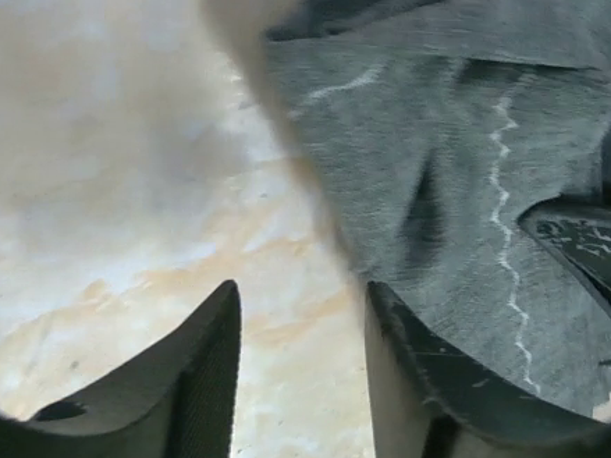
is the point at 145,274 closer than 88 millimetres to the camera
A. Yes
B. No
B

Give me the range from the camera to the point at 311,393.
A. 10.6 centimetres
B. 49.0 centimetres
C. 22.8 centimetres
C

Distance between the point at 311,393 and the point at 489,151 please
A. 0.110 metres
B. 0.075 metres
A

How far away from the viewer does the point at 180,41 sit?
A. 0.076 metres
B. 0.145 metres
B

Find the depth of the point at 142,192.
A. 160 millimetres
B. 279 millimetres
A

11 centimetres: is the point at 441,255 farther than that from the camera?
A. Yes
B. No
A

